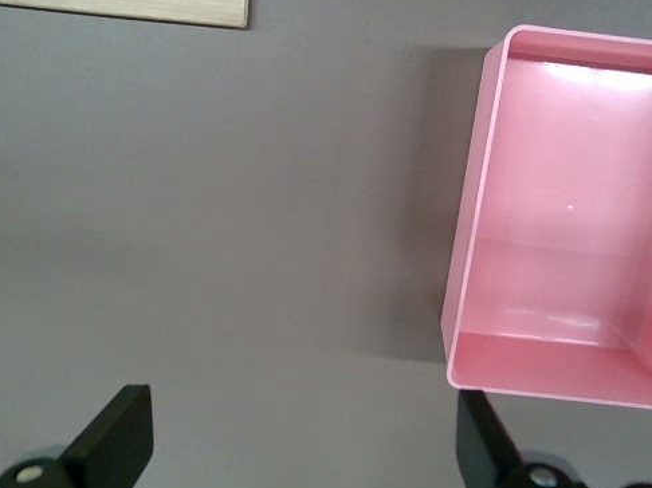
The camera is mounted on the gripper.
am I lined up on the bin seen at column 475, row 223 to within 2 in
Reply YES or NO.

NO

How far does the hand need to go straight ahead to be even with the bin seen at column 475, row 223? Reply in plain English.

Projected onto the approach axis, the distance from the fingertips to the bin seen at column 475, row 223 comes to 27.7 cm.

